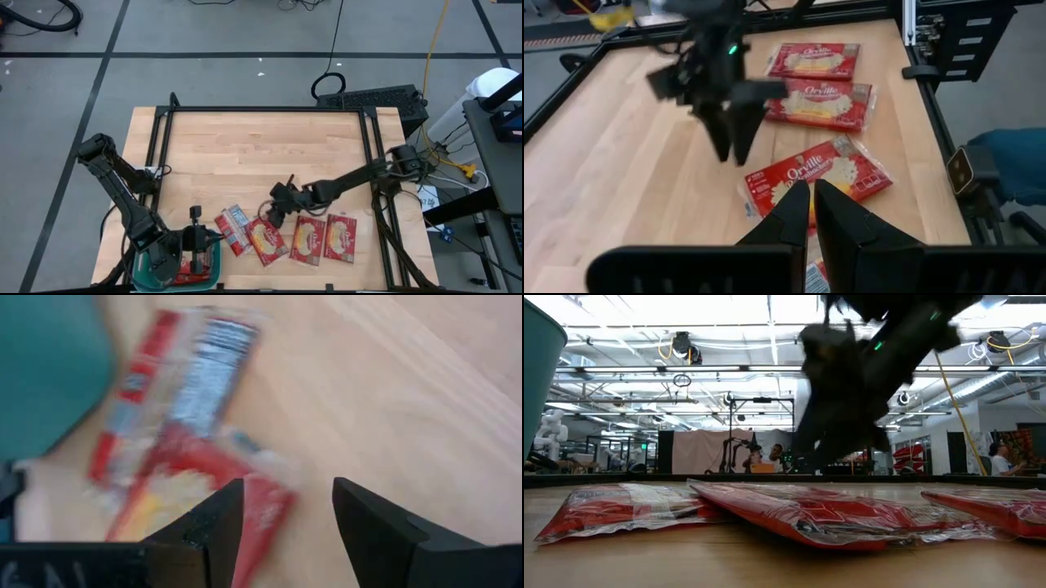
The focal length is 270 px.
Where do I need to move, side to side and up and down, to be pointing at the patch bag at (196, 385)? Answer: 5.9 centimeters left, then 2.8 centimeters up.
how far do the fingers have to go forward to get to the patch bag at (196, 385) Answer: 9.7 centimeters.
